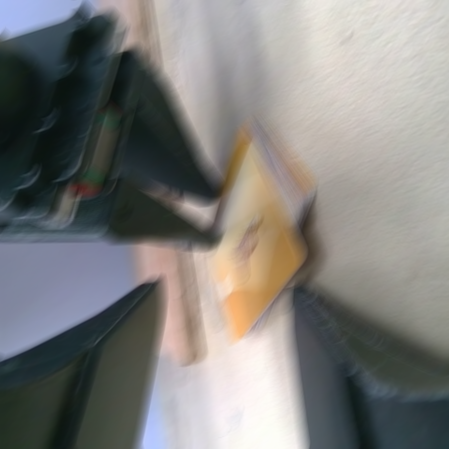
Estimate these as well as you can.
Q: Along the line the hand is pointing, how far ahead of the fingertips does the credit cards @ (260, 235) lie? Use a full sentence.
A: The forward offset of the credit cards @ (260, 235) from the gripper's fingertips along the tool axis is 22 mm.
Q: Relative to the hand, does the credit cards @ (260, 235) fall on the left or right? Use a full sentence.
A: To line up with the credit cards @ (260, 235), the gripper must shift right.
